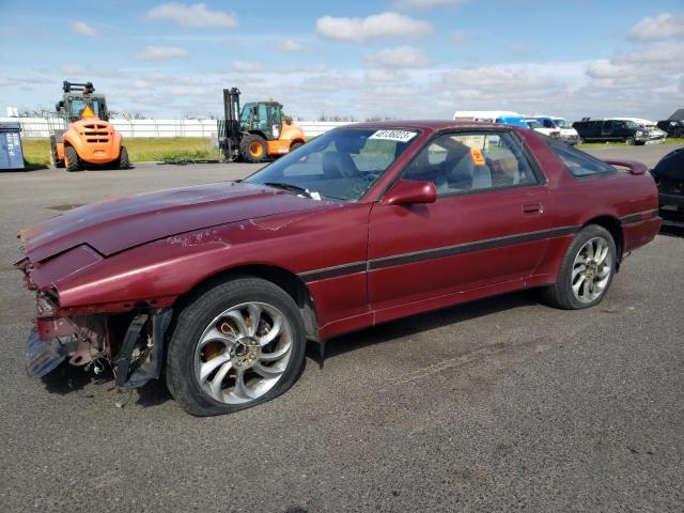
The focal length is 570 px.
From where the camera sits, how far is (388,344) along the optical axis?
152 inches

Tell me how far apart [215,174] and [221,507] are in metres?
15.5

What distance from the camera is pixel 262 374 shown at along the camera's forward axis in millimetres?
3066

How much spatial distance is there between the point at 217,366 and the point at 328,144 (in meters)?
1.97

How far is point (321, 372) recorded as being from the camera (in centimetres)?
347

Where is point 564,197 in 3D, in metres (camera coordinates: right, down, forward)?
(1.66, -0.44, 4.26)

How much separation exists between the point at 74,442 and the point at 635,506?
8.07ft

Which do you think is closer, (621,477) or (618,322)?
(621,477)

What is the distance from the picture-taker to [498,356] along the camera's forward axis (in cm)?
369

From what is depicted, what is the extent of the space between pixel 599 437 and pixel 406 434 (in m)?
0.93

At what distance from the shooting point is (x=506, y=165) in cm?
412

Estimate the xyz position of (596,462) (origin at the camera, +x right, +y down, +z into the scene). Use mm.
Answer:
(1143, 922, 2557)

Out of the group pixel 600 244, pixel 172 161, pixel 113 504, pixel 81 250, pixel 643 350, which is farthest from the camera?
pixel 172 161

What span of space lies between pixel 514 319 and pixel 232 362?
2.37 meters

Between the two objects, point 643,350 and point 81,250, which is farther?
point 643,350

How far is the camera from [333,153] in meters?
4.07

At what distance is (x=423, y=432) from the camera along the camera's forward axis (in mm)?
2799

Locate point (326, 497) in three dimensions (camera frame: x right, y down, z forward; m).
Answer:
(-0.06, 0.98, 2.31)

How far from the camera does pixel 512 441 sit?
107 inches

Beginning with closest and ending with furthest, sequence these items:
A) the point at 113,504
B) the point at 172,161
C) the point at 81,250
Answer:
the point at 113,504
the point at 81,250
the point at 172,161

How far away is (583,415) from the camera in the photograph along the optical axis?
2.96m

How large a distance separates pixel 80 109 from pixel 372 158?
19.7 meters

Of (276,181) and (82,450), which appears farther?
(276,181)
